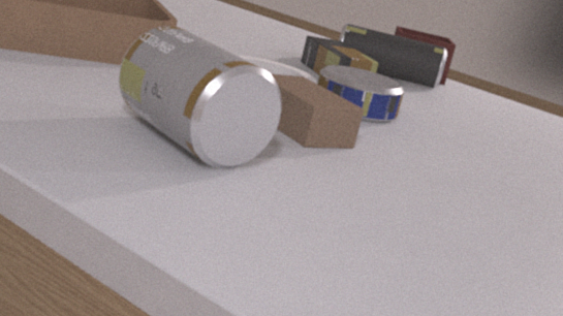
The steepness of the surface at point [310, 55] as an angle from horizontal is 90 deg.
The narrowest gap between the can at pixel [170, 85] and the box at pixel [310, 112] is 6.2 cm.
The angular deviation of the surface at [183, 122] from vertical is 11 deg.
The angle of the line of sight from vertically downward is 72 deg.
